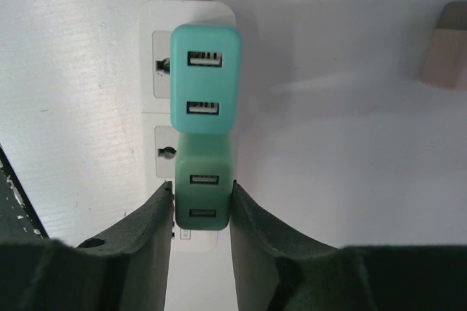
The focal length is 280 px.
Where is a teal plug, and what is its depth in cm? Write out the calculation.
Pixel: (205, 150)
Endpoints: (203, 229), (204, 134)
Span in pixels = sqrt((204 - 203)^2 + (229 - 134)^2) = 95 px
True span ≈ 4.4 cm
Depth = focal length * true span / span in pixels = 280 * 4.4 / 95 = 13.0 cm
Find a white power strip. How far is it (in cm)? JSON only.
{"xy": [165, 14], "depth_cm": 16.0}
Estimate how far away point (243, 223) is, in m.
0.091
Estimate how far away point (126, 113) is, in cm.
18.5
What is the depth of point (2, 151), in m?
0.196
